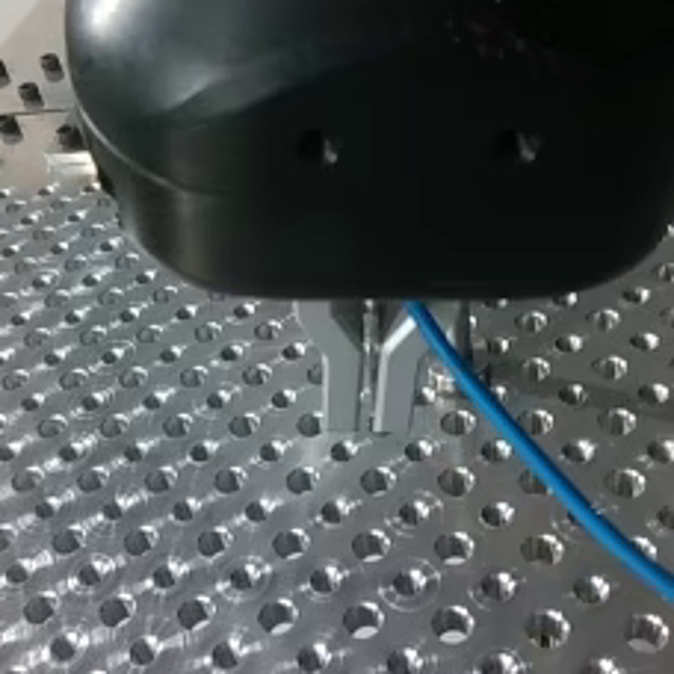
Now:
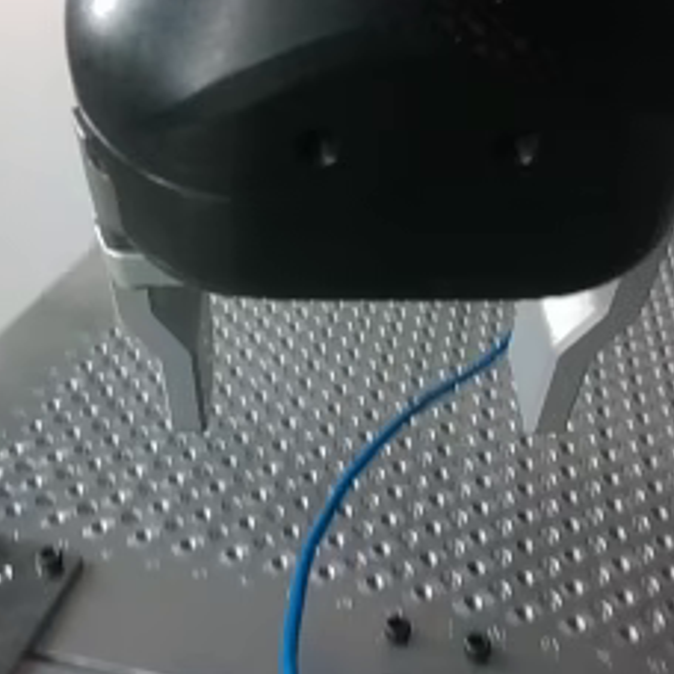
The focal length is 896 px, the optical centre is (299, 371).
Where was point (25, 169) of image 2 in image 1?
out of view
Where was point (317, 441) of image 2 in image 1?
out of view
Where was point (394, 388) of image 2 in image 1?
out of view
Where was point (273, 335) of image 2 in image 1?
out of view
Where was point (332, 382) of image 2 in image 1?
out of view
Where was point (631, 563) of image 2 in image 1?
out of view
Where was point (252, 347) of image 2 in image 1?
out of view
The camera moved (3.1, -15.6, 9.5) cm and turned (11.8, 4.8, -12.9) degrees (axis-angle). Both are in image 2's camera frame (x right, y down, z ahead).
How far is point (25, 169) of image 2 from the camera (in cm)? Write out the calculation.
Same point in image 1: out of view, so can't triangulate
Estimated depth ≈ 158.3 cm
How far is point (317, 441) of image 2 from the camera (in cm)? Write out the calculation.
Same point in image 1: out of view, so can't triangulate
Estimated depth ≈ 44.7 cm
